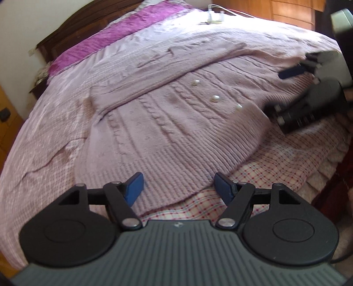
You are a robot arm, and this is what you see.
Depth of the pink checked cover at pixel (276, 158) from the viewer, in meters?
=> 0.164
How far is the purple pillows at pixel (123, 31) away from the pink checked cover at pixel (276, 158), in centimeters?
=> 168.0
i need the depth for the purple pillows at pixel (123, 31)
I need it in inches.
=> 51.2
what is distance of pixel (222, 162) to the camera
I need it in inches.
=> 6.4
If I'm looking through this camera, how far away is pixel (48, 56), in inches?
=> 57.2
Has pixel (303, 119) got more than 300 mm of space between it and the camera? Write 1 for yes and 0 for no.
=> 0
